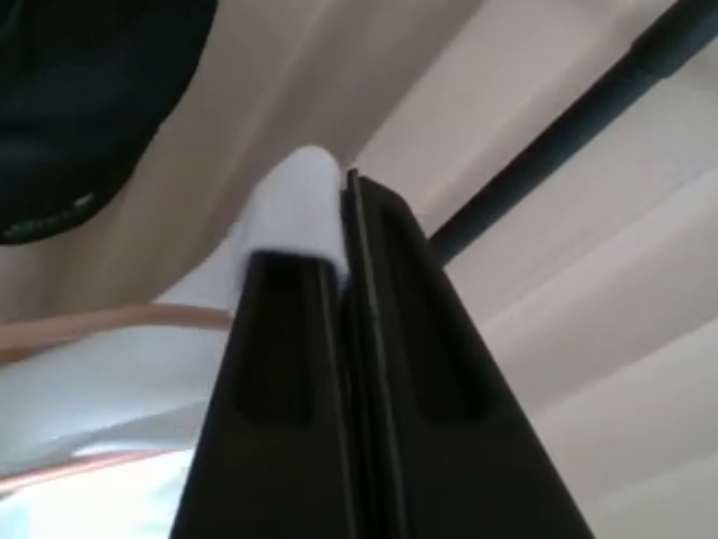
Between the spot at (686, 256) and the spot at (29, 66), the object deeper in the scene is the spot at (686, 256).
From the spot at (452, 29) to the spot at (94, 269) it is 24.5 in.
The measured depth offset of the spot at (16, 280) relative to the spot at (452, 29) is 19.5 in.
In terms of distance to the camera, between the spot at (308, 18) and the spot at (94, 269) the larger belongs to the spot at (94, 269).
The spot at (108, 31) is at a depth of 19.5 in.
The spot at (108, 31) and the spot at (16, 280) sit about 28.9 in from each other.
